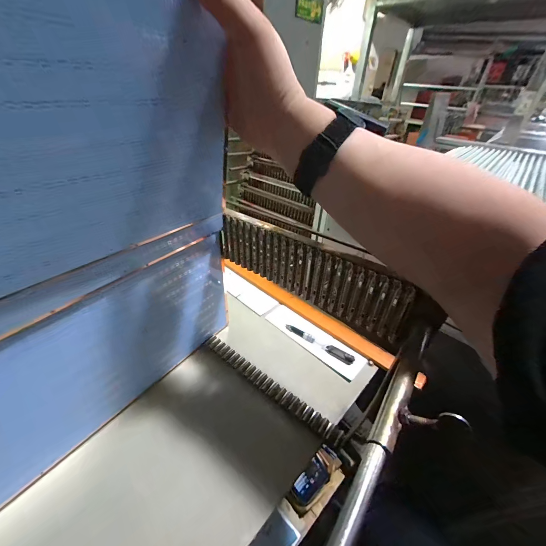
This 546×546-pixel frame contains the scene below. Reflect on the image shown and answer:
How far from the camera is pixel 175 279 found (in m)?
0.398

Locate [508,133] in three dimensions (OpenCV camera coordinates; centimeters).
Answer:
(86.4, -51.4, 91.9)

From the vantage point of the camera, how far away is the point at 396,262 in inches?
8.90

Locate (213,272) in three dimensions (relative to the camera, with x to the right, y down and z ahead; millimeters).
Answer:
(-99, -1, 417)

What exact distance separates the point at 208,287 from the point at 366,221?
28.6cm

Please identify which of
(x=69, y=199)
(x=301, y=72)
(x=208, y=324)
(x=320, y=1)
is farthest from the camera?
(x=301, y=72)

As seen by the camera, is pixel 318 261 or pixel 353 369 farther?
pixel 353 369

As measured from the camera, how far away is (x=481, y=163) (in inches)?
35.10

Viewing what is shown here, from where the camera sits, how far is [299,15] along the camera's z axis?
1.498 metres

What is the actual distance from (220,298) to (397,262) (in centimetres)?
32.1

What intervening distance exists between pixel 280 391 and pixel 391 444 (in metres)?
0.262

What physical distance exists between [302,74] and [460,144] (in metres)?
1.326

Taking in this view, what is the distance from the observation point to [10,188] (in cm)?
50.8

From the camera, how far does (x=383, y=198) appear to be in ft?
0.654

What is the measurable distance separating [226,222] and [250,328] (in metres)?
0.243

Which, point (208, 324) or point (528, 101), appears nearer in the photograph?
point (208, 324)

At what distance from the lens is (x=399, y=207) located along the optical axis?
19.5 cm

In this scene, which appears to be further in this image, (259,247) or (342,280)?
(259,247)

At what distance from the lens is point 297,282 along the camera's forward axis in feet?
1.115

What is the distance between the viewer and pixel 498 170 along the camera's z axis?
0.896 m

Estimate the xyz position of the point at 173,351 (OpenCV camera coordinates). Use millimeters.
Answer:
(-172, 136, 435)

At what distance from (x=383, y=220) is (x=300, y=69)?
2.029m

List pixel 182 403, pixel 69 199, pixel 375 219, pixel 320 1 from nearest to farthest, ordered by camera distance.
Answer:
1. pixel 375 219
2. pixel 182 403
3. pixel 69 199
4. pixel 320 1
